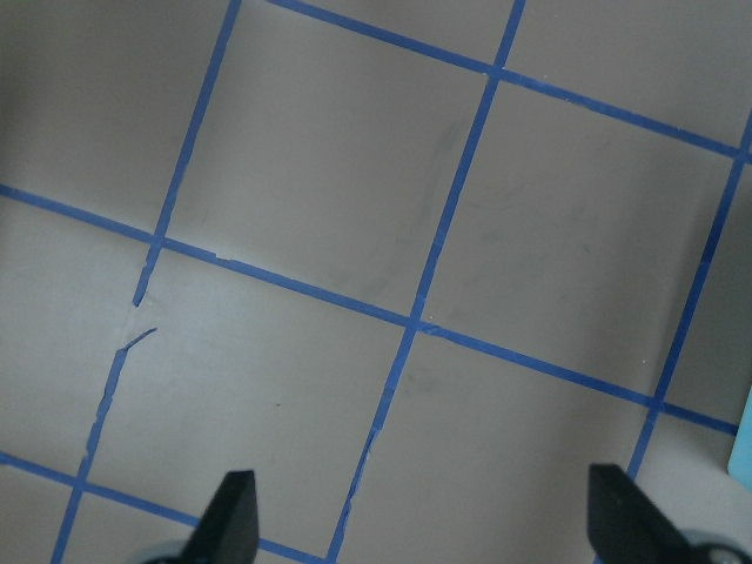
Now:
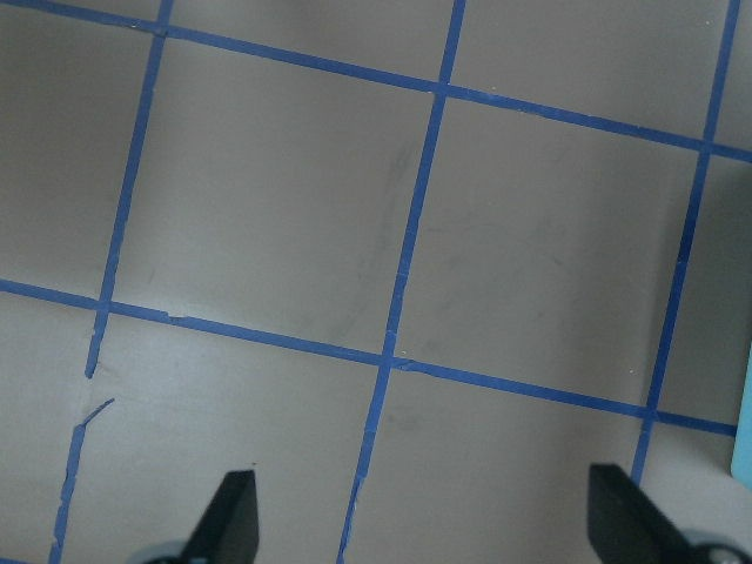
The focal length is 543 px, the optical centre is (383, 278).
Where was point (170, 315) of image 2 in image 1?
[218, 256]
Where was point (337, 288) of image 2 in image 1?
[375, 249]
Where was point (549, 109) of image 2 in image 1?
[595, 103]
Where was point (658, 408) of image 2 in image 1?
[665, 399]
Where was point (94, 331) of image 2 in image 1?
[146, 263]
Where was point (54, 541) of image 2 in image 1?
[86, 454]
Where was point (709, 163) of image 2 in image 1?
[742, 172]
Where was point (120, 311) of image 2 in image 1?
[172, 248]
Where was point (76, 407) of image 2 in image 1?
[121, 331]
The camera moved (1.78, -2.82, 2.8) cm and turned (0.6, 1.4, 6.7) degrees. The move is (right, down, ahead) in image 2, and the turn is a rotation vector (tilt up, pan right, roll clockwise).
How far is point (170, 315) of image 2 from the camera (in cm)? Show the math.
Match in image 1: (218, 256)
Lens distortion: small
Corrected for the turn = (218, 256) rotated by (-0.6, -1.4, -6.7) degrees = (202, 282)
Shift in y = 282 − 315 = -33 px
Pixels from centre = 282 − 278 = 4 px
Depth = (focal length × move down − pixels from centre × move ahead) / shift = (543 × (-2.82) − 4 × 2.8) / (-33) = (-1531.26 − 11.2) / (-33) = -1542.46 / (-33) = 46.7 cm
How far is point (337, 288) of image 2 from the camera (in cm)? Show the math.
Match in image 1: (375, 249)
Lens distortion: small
Corrected for the turn = (375, 249) rotated by (-0.6, -1.4, -6.7) degrees = (359, 257)
Shift in y = 257 − 288 = -31 px
Pixels from centre = 257 − 278 = -21 px
Depth = (focal length × move down − pixels from centre × move ahead) / shift = (543 × (-2.82) − (-21) × 2.8) / (-31) = (-1531.26 − (-58.8)) / (-31) = -1472.46 / (-31) = 47.5 cm
